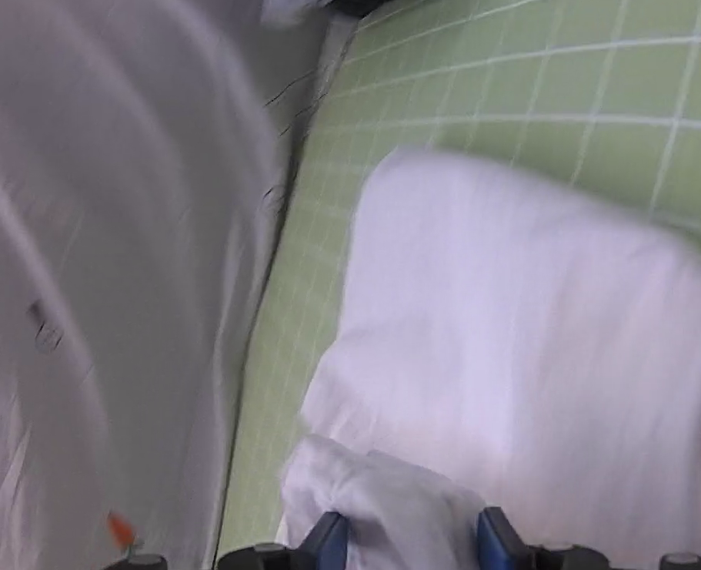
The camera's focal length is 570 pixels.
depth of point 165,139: 0.54 meters
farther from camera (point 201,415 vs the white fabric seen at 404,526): point 201,415
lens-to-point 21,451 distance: 0.55 meters
